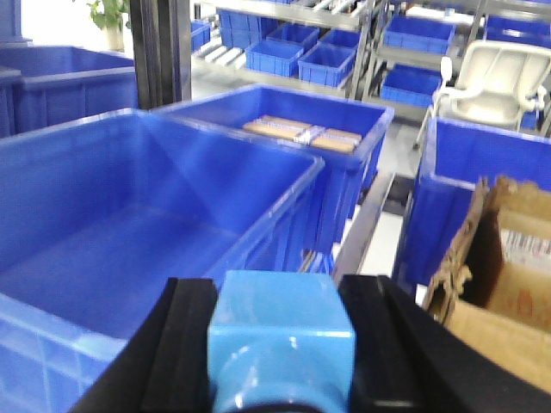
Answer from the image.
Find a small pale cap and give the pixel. no small pale cap in this image
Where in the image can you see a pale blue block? 280,318
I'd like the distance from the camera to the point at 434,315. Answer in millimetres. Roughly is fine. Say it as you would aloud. three hundred nine millimetres
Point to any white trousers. not in view
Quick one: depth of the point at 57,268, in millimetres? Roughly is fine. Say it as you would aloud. five hundred forty millimetres
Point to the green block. not in view
